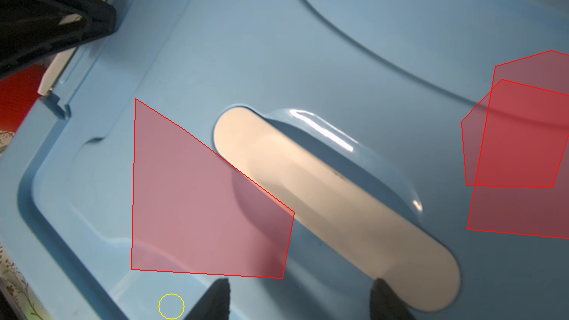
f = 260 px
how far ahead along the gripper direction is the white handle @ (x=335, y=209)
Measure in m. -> 0.019 m
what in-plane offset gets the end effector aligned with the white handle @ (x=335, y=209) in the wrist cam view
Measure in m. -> right 0.015 m; up 0.021 m
